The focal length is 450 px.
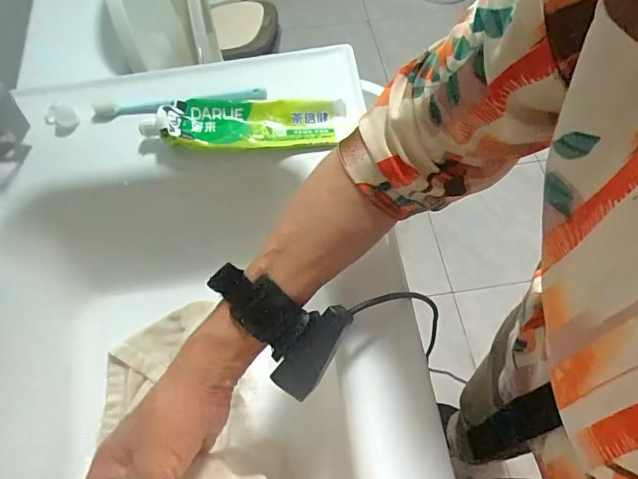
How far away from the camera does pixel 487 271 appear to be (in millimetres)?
1269

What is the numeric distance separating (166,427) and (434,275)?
1081mm

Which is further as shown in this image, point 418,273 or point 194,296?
point 418,273

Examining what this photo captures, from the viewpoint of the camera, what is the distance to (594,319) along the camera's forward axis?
0.688ft

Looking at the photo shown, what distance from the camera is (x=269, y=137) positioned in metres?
0.44

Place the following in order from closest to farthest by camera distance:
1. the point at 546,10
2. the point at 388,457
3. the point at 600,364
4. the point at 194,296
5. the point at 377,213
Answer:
the point at 546,10 < the point at 600,364 < the point at 377,213 < the point at 388,457 < the point at 194,296

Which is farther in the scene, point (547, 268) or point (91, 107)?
point (91, 107)

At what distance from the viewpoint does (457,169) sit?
0.974 feet

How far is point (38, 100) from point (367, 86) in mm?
823

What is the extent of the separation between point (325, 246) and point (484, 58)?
0.482 feet

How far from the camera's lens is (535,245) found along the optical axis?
1247 millimetres

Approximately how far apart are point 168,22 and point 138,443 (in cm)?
86.6

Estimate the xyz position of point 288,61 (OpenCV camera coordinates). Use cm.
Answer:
(-3.4, -19.7, 49.7)

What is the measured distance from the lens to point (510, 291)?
129.6cm

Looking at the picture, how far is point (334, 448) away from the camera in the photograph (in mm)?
426

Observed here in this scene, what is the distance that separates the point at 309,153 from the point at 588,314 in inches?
11.65

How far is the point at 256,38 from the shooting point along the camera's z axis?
4.129 ft

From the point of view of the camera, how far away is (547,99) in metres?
0.22

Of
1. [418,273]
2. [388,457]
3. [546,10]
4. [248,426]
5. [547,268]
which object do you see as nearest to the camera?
[546,10]

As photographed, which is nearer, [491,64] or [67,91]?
[491,64]

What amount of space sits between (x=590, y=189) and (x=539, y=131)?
0.05 metres

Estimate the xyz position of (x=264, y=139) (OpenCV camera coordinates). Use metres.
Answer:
(-0.053, -0.098, 0.441)

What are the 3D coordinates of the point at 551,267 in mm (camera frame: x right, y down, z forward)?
(122, 14, 235)
